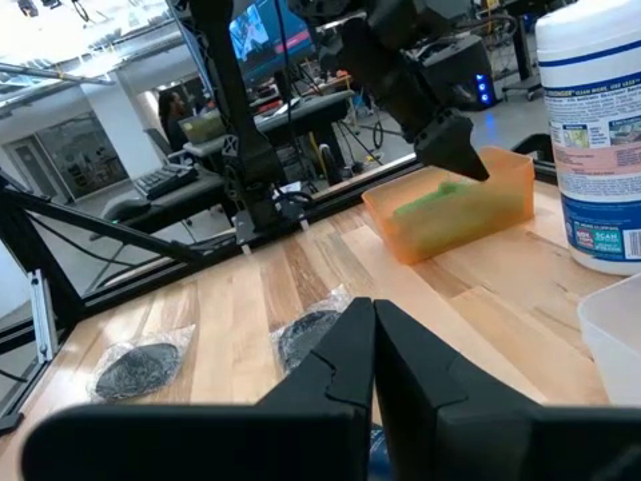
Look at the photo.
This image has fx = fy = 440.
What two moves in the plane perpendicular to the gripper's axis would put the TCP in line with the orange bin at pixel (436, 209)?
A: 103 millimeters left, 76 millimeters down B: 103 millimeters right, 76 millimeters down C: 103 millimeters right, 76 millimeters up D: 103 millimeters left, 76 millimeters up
B
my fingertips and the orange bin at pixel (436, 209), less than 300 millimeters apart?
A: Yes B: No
B
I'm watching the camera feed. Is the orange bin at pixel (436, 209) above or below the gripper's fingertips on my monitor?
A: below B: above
B
